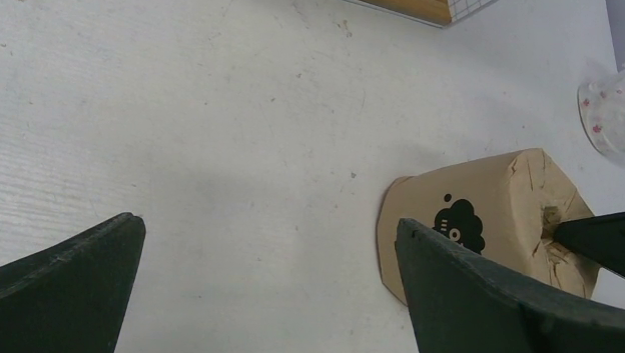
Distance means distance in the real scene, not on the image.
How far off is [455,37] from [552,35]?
241 millimetres

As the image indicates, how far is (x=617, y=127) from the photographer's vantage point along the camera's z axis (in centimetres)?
58.9

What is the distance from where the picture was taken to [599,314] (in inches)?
2.87

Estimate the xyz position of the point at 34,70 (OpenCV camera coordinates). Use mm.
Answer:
(-146, -56, 217)

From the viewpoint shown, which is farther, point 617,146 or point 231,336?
point 617,146

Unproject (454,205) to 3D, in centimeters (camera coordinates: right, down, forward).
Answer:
(9.0, 1.9, 28.4)

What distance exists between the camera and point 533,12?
59.7cm

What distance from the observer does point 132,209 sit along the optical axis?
0.23m

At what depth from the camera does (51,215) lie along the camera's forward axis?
20.9 cm

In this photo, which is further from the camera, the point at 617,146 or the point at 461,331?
the point at 617,146

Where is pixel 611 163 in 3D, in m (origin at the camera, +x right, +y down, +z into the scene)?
(0.428, -0.019, 0.648)

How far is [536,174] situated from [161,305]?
23.6 centimetres

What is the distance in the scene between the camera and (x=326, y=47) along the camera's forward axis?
349 mm

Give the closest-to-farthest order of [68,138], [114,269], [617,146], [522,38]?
[114,269] → [68,138] → [522,38] → [617,146]

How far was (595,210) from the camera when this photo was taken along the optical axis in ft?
1.92

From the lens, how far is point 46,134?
0.704 feet

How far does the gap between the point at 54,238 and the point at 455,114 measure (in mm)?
366

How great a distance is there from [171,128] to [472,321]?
21.1 cm

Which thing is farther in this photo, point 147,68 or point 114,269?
point 147,68

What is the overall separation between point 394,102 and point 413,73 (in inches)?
1.81

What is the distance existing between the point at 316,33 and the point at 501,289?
29.5 cm

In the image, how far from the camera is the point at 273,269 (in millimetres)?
280

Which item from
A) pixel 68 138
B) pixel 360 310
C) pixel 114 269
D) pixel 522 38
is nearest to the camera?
pixel 114 269
